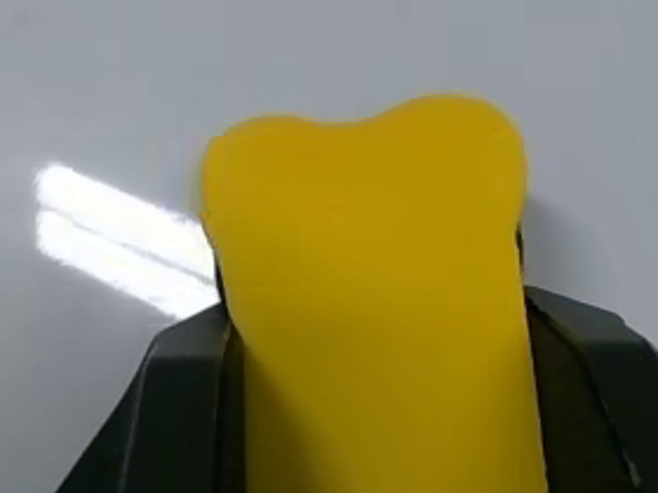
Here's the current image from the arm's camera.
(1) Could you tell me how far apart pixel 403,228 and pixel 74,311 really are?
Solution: around 5.4 cm
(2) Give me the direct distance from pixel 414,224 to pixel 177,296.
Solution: around 4.2 cm
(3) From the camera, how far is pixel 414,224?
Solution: around 9.6 cm
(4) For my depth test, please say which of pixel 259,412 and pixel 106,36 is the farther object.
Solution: pixel 106,36
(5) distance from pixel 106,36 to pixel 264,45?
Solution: around 2.5 cm
